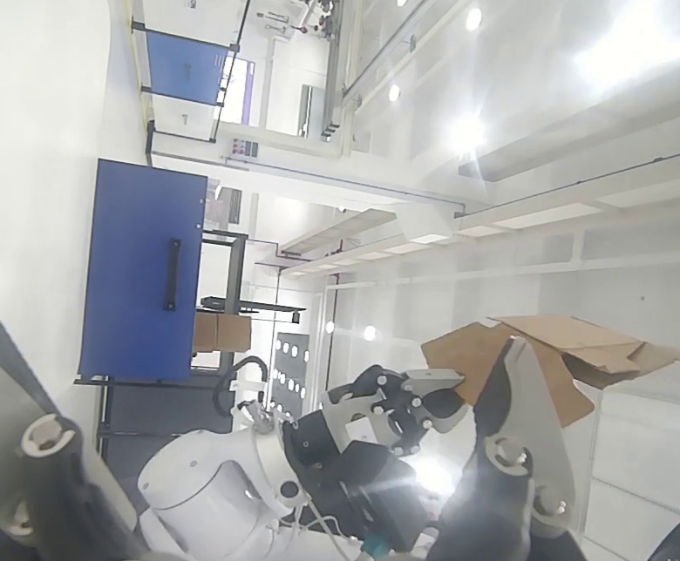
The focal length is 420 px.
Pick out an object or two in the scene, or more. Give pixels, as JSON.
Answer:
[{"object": "carton", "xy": [574, 354]}]

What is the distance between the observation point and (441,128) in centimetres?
635.9

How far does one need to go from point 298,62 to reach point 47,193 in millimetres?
7154

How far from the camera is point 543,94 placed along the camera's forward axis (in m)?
5.052

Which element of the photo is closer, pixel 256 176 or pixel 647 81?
pixel 647 81

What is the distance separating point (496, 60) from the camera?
5307mm

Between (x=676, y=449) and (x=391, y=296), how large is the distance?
4.467m

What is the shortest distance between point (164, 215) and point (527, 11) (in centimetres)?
535.7

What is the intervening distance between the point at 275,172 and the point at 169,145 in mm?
1533

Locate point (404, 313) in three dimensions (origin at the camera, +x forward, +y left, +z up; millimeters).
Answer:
(7579, -1123, -585)

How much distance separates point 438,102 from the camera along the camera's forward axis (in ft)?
20.382

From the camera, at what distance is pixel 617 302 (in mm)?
5265

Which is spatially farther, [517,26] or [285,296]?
[285,296]

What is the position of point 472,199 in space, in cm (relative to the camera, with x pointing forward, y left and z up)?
(678.1, -199.5, 122.7)

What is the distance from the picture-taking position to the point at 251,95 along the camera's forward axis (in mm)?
6654

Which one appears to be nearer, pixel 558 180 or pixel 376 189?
pixel 558 180

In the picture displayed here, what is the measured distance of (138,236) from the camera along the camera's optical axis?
2.393ft

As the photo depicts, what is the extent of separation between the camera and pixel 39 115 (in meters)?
0.377
